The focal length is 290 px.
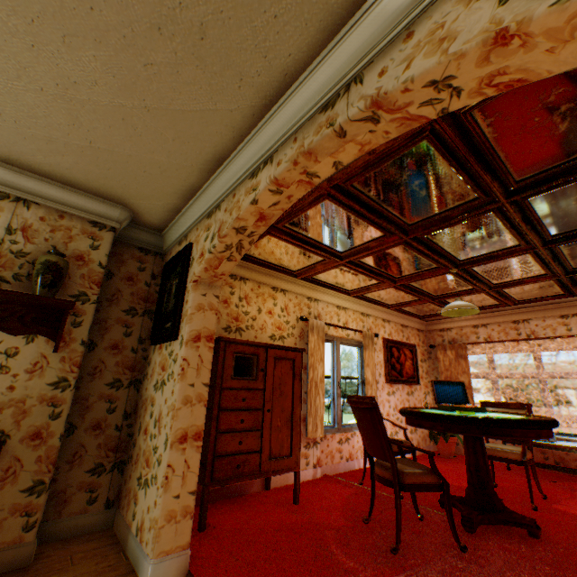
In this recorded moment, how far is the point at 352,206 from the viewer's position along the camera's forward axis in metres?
2.91

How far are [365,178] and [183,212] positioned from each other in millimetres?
1934

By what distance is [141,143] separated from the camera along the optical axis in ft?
7.66

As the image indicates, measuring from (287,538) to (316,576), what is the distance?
56 centimetres

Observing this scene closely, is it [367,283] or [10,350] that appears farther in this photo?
[367,283]

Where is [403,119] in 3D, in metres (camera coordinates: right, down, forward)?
(0.59, -0.86, 1.47)

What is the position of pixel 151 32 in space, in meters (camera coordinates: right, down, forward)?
(-0.75, -1.41, 1.58)

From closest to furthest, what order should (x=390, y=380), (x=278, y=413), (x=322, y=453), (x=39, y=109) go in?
(x=39, y=109), (x=278, y=413), (x=322, y=453), (x=390, y=380)

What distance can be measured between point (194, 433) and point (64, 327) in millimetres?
1515

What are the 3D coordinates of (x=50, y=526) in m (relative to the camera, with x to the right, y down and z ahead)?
(-2.13, 2.13, 2.59)

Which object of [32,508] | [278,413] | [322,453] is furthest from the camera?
[322,453]

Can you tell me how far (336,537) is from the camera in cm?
278

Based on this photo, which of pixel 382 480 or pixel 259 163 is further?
pixel 382 480

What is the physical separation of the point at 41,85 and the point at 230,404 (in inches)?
122

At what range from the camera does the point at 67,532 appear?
2.64m

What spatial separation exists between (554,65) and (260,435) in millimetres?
3649

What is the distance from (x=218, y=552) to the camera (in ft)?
8.07

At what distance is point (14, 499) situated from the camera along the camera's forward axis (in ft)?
7.44

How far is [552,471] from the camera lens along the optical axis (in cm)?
546

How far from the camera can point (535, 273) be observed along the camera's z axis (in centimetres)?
449

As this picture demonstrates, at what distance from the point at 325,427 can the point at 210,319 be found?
3417 millimetres

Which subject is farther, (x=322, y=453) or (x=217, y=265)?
(x=322, y=453)

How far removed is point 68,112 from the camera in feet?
6.83
